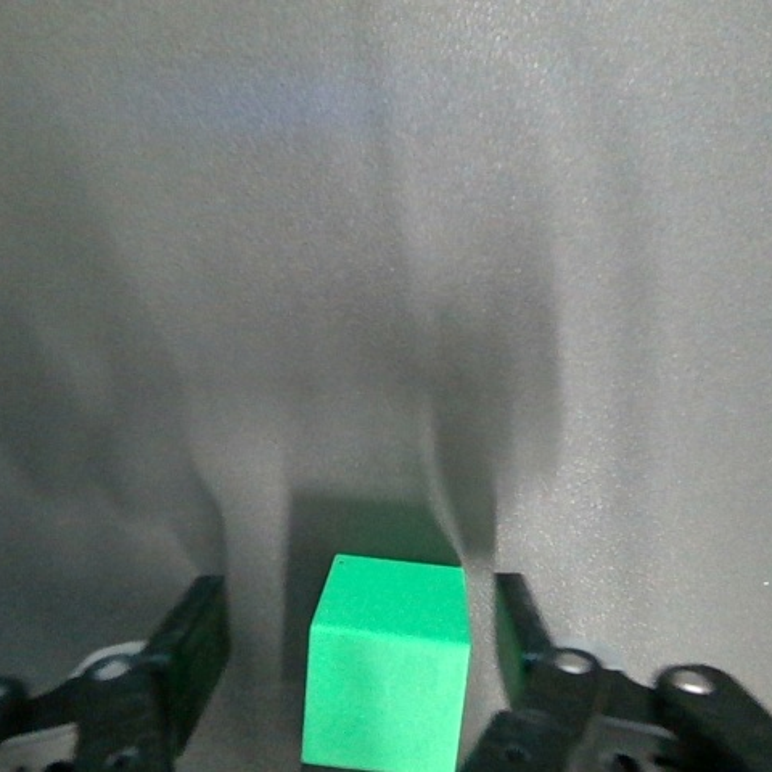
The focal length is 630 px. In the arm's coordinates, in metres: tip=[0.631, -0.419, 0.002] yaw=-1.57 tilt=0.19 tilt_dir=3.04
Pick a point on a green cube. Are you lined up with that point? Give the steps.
Green cube: at (390, 631)
Spot straight below the gripper: (361, 628)
Gap right in the image ~ 0.009 m
Gap up in the image ~ 0.022 m
Image right, in the arm's axes = (cos(yaw), sin(yaw)) = (cos(-1.57), sin(-1.57)) = (0.001, -1.000)
Image up, in the arm's axes = (-sin(yaw), cos(yaw)) = (1.000, 0.001)
Move = gap right * image right + gap up * image up = 0.009 * (0.001, -1.000) + 0.022 * (1.000, 0.001) = (0.022, -0.009) m
Target = tip + move = (0.631, -0.419) + (0.022, -0.009) = (0.653, -0.428) m
Distance to move = sqrt(0.022**2 + (-0.009)**2) = 0.024 m
Lined up (within 0.02 m)? 0.024 >= 0.02, so no
